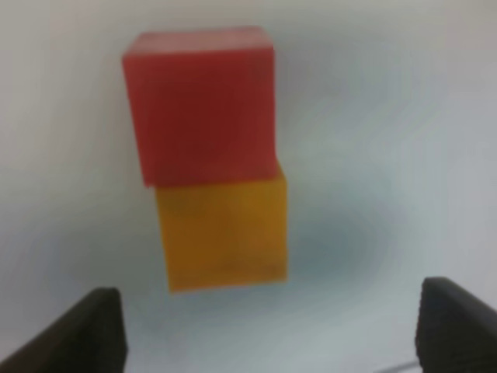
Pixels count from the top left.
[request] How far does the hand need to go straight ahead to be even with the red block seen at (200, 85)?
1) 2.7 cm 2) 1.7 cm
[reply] 1)
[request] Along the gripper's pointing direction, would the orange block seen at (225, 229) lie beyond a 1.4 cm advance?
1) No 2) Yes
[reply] 2)
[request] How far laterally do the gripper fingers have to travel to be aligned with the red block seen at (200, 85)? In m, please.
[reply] left by 0.015 m
